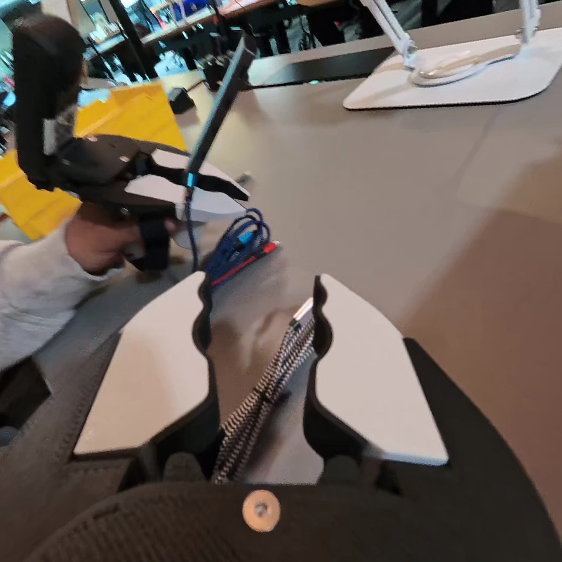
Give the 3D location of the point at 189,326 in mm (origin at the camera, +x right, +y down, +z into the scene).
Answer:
(-28, 14, 94)

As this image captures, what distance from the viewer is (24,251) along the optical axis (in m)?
0.272

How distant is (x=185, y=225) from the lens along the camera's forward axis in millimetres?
265

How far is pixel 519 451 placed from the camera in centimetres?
14.6

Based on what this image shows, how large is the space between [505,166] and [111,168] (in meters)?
0.321

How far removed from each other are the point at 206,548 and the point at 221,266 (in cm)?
23.3

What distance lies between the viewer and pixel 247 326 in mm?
243

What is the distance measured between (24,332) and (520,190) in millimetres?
444

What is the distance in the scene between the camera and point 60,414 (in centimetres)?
6.5

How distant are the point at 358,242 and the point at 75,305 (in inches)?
12.04

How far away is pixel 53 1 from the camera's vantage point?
97.5 centimetres

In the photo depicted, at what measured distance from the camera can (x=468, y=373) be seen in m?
0.175

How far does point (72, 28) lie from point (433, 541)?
0.300m

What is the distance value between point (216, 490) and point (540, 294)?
8.58 inches

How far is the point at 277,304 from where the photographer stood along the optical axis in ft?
0.818

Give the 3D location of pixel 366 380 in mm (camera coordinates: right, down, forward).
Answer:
(21, 25, 80)

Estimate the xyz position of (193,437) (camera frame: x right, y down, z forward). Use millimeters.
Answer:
(-20, 36, 68)

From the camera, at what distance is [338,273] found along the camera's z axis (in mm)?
252
